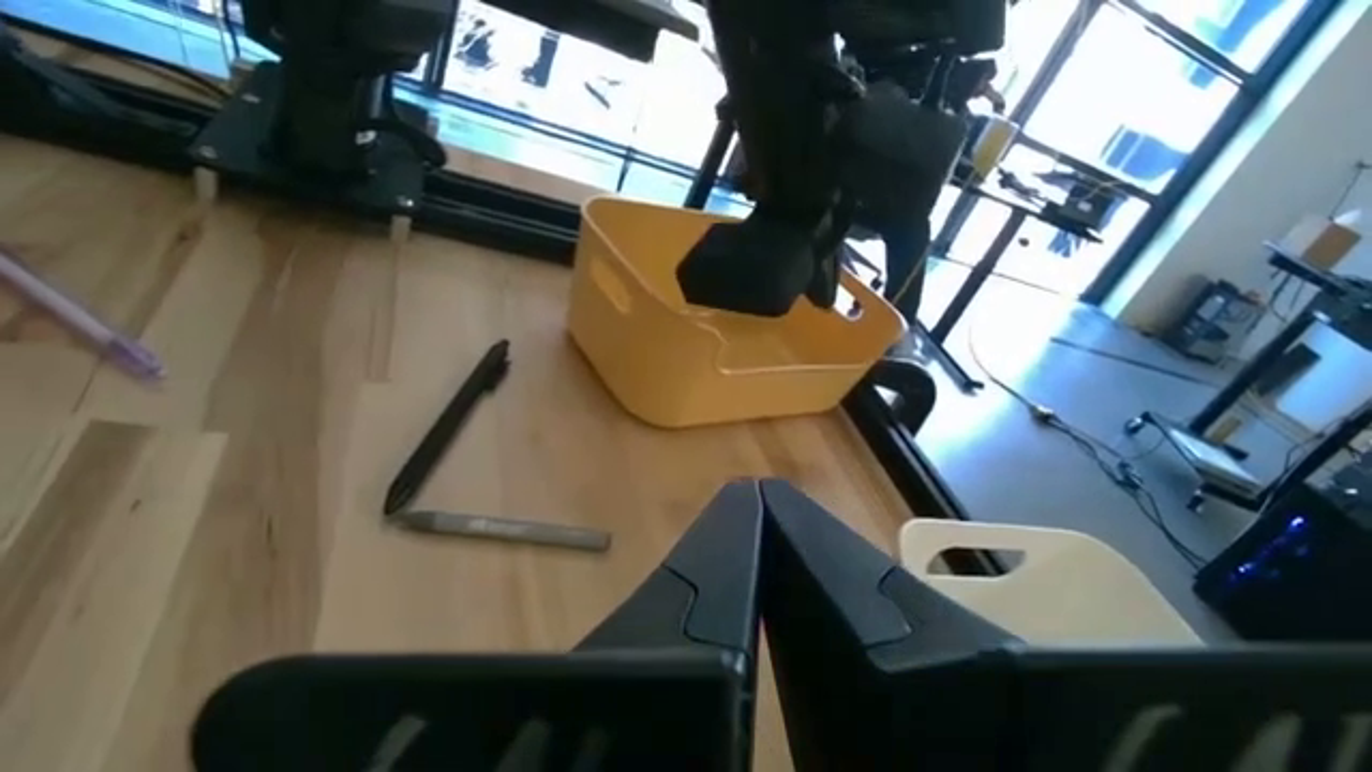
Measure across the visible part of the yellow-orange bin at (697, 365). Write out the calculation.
Real size ≈ 21.1 cm
Edge pixels: (570, 301), (884, 351)
Apparent size = √((884 − 570)² + (351 − 301)²) = 318 px
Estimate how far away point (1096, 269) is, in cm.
487.0
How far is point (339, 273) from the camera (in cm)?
39.4
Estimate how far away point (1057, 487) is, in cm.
257.1
